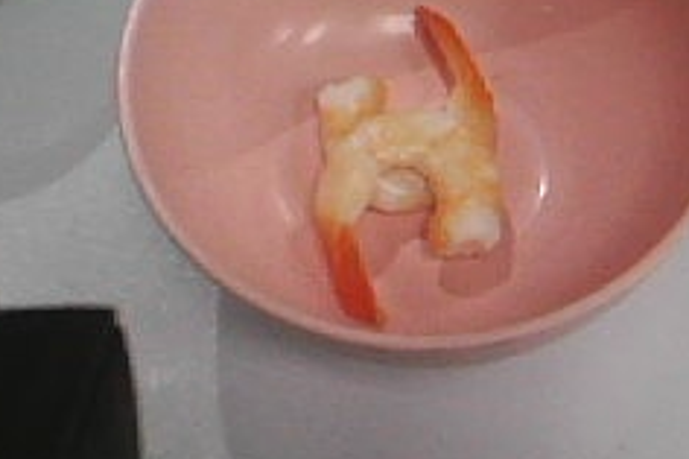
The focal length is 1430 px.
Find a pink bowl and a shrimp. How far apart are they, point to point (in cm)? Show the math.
Pink bowl: at (588, 7), depth ≈ 35.7 cm
Shrimp: at (427, 156), depth ≈ 34.3 cm
Gap across the image ≈ 5.4 cm
Depth gap = 35.7 - 34.3 = 1.4 cm
Straight-line distance = √(gap across the image² + depth gap²) = √(5.4² + 1.4²) = 5.6 cm
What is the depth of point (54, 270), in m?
0.35
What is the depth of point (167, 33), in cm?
32.6
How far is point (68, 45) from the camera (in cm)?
38.6
